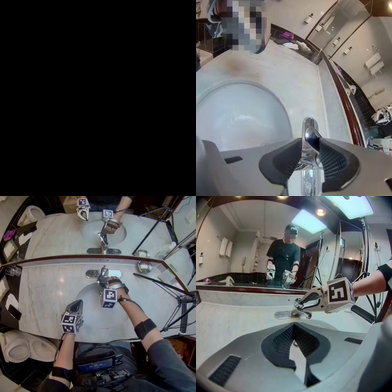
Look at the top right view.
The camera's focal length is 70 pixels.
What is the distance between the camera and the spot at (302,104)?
11.4 in
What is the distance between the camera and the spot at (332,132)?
9.1 in
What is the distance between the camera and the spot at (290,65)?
17.5 in
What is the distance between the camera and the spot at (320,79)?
19.7 in
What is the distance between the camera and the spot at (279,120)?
8.6 in
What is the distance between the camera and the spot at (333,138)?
8.3 in
